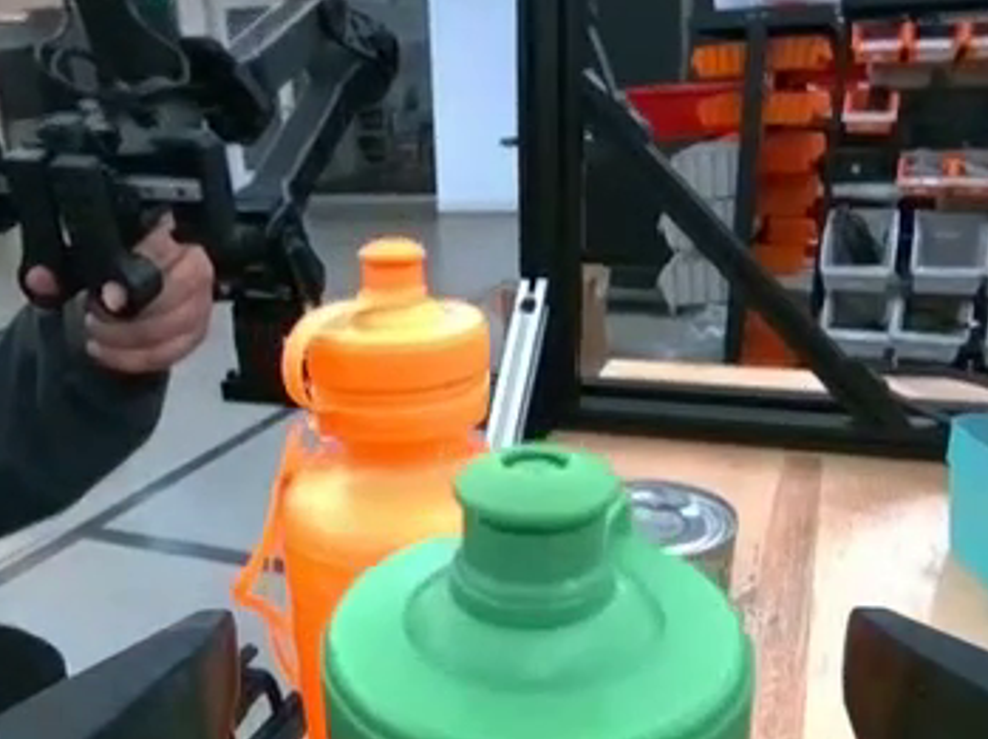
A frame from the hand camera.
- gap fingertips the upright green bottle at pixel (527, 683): 2.1 cm.
